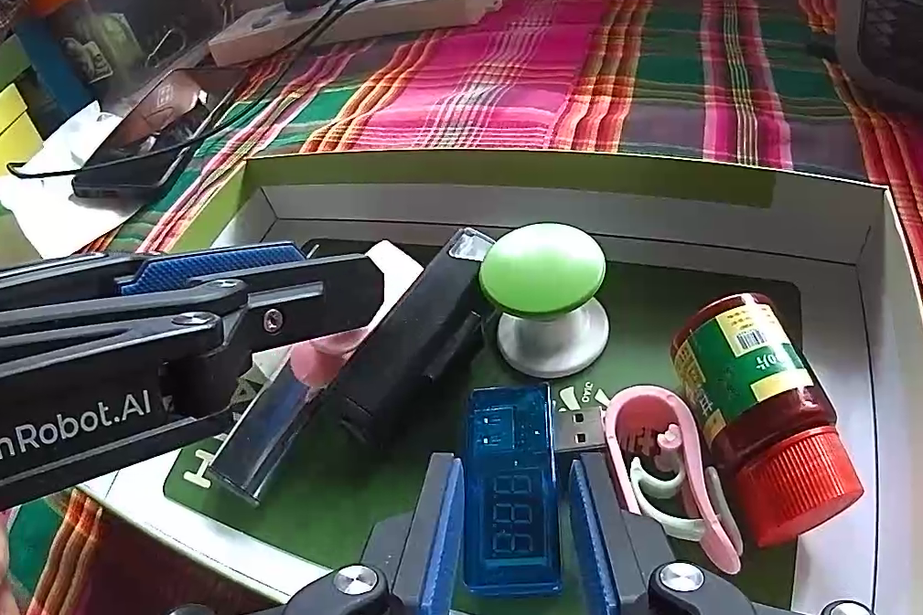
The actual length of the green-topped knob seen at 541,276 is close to 0.04 m.
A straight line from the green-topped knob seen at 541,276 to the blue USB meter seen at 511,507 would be 0.06 m long.
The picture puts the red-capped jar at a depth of 0.11 m.
